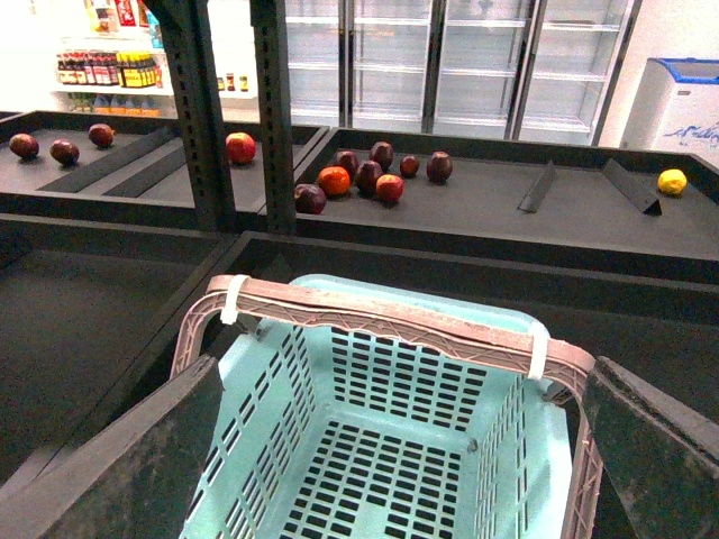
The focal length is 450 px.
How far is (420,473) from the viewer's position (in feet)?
1.728

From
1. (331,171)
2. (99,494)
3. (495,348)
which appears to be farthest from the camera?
(331,171)

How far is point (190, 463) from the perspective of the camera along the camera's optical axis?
0.289ft

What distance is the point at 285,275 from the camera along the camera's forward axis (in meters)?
0.865

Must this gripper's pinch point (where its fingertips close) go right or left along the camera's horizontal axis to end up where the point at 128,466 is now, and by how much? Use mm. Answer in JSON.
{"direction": "left", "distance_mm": 44}

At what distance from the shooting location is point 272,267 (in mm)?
845

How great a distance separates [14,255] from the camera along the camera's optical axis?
944 mm

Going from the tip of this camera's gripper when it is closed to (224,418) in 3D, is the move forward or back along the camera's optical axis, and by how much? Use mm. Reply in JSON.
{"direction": "forward", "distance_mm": 284}

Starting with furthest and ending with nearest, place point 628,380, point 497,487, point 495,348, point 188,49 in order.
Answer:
point 188,49
point 497,487
point 495,348
point 628,380

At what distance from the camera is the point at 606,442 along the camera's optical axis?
0.296 feet

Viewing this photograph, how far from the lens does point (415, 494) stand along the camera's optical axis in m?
0.504

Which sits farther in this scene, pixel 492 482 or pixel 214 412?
pixel 492 482

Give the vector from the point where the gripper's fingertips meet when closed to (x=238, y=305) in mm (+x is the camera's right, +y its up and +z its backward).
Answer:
(-95, -2, -220)

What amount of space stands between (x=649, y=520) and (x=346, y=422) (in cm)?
53.2

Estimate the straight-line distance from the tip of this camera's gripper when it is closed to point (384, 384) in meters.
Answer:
0.476

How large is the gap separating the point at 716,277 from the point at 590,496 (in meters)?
0.808

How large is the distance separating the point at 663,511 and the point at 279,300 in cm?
25.2

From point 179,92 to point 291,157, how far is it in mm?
221

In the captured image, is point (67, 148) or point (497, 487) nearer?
point (497, 487)

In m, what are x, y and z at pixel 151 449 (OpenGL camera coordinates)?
(-0.034, -0.029, -0.073)

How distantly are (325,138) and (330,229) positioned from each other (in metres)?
0.589

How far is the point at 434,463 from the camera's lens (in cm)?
54.4

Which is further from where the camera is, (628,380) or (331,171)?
(331,171)

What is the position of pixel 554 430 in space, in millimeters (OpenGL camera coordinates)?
(150, -120, -342)

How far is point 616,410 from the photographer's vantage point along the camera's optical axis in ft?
0.289

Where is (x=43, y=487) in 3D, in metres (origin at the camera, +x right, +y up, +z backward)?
(-0.044, -0.030, -0.061)

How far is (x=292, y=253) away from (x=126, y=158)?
94.8 centimetres
